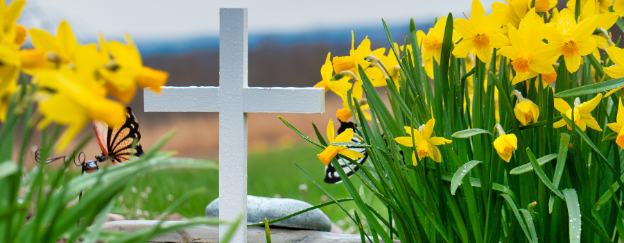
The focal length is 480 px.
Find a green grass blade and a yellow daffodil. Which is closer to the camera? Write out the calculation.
Green grass blade: pixel (301, 212), depth: about 51.5 cm
Yellow daffodil: pixel (530, 50), depth: about 42.7 cm
Depths: 42.7 < 51.5
Answer: yellow daffodil
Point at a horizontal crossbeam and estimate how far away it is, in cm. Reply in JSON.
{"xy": [250, 97], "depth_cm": 58.8}
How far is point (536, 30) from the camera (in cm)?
42.5
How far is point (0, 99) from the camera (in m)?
0.283
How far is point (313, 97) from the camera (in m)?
0.567
